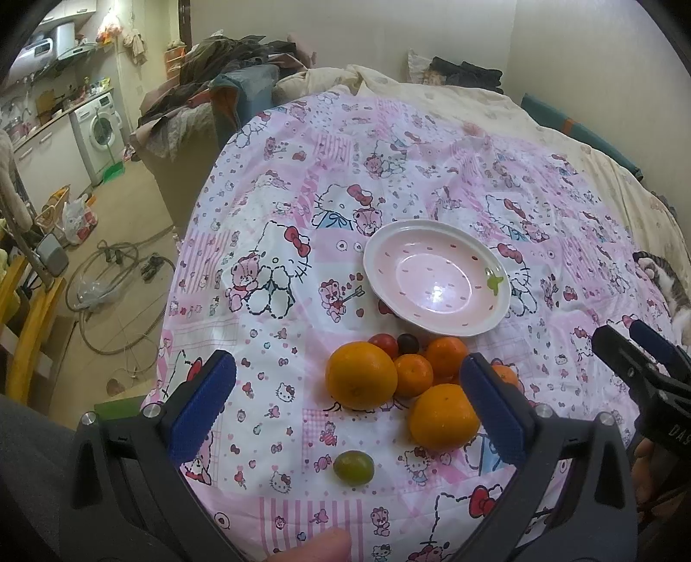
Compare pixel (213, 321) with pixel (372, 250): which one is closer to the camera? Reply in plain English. In the depth comparison of pixel (213, 321) and pixel (372, 250), the closer one is pixel (213, 321).
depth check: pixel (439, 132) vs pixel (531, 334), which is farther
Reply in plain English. Depth comparison of pixel (439, 132) and pixel (531, 334): the farther is pixel (439, 132).
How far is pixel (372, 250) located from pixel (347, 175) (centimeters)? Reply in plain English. The Euclidean distance from pixel (372, 250) to pixel (347, 175) measures 21.5 cm.
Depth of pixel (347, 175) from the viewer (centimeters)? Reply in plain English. The camera sees pixel (347, 175) at a depth of 47.8 cm.
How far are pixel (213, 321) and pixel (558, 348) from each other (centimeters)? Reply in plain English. Between pixel (213, 321) and pixel (558, 348), the distance is 42.7 cm.
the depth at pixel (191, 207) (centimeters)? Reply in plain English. From the viewpoint of this photo, pixel (191, 207) is 78.6 cm away.
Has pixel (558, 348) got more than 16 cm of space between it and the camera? Yes.
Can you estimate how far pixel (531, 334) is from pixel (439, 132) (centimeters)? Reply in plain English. The distance from pixel (439, 132) to pixel (531, 334) is 64.1 cm.
